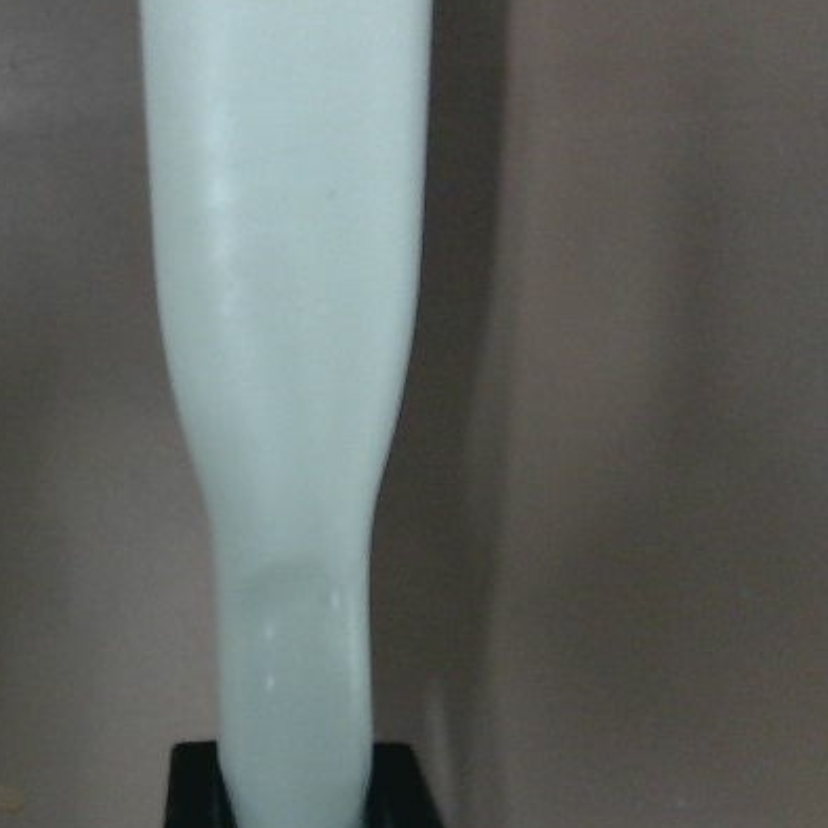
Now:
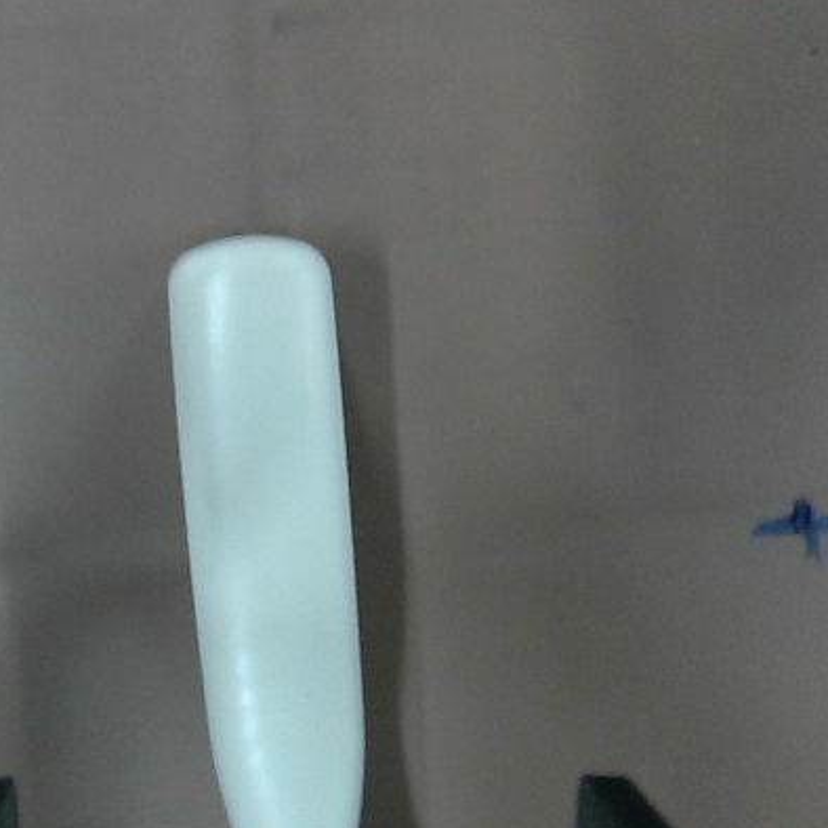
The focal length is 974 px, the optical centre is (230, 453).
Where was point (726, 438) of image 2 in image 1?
out of view
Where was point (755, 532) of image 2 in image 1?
out of view
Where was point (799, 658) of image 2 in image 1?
out of view
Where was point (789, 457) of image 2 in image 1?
out of view
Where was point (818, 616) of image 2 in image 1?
out of view
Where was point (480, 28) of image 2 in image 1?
out of view
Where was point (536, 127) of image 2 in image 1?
out of view
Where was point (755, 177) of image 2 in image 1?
out of view
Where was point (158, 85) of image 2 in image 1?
out of view
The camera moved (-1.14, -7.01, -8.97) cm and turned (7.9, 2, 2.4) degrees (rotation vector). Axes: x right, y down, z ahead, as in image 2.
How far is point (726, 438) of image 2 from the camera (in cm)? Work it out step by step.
In image 1: out of view, so can't triangulate
Estimated depth ≈ 28.4 cm
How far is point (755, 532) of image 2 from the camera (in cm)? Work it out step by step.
In image 1: out of view, so can't triangulate
Estimated depth ≈ 28.6 cm
